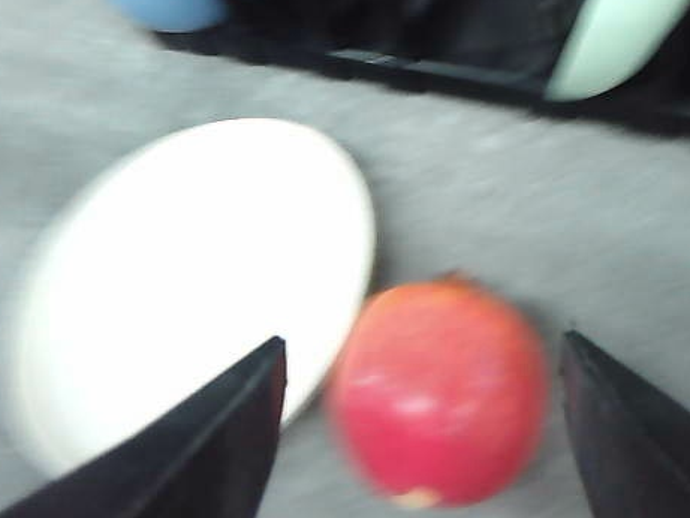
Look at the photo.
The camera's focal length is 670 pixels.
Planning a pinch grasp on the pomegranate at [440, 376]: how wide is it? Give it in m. 0.075 meters wide.
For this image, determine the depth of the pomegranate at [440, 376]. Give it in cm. I'd estimate 21.9 centimeters.
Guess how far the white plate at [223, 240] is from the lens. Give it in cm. Somewhere near 37.4 centimeters.
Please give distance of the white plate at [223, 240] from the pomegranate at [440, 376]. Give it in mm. Estimated: 196 millimeters.
